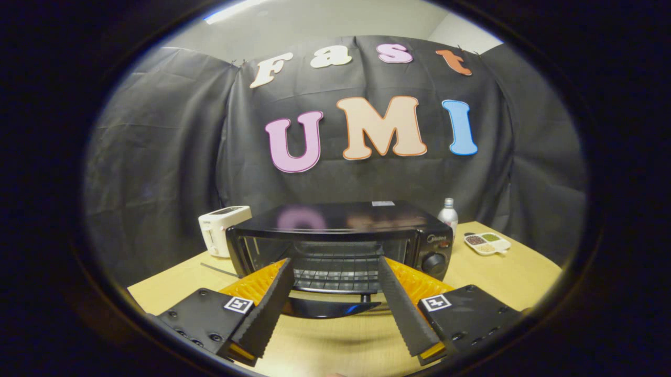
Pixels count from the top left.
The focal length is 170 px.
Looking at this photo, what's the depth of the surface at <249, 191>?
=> 79.3 centimetres
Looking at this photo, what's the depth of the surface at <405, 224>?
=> 21.7 centimetres
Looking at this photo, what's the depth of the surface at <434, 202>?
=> 64.2 centimetres
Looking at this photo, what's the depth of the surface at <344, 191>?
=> 69.5 centimetres
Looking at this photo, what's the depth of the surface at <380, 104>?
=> 60.7 centimetres
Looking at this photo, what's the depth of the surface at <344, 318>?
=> 22.9 centimetres
